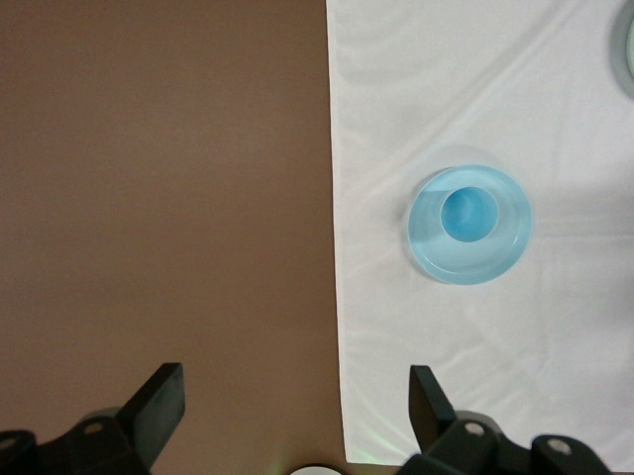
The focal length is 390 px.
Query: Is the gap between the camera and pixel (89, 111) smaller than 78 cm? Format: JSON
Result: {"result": true}
